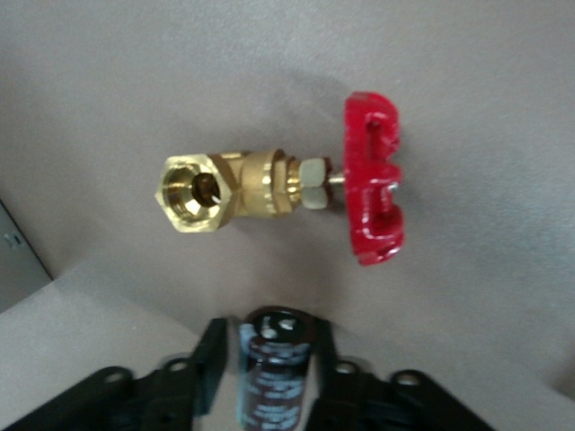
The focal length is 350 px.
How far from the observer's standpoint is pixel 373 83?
0.12 m

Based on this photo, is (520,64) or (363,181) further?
(520,64)

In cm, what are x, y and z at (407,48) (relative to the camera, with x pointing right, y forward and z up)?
(4.0, 11.7, 5.8)

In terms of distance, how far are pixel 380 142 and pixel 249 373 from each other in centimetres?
10.1

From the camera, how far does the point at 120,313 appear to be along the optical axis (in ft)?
0.55

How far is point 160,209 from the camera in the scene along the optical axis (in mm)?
148

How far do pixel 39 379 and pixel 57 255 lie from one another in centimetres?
8.1

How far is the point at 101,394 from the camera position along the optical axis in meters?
0.10

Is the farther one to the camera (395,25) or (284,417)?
(284,417)

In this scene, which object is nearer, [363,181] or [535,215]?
[363,181]

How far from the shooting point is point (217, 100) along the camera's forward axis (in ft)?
0.43

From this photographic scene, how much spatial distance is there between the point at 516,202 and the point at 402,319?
6.4 cm

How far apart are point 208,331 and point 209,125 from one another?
0.09 meters

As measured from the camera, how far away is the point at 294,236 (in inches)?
5.68

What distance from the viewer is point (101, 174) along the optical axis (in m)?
0.15

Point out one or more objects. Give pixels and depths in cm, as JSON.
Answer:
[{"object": "red handwheel", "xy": [373, 180], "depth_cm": 8.8}]

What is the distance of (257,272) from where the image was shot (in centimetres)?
15.2

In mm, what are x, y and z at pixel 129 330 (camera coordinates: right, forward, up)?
(-79, 171, -55)
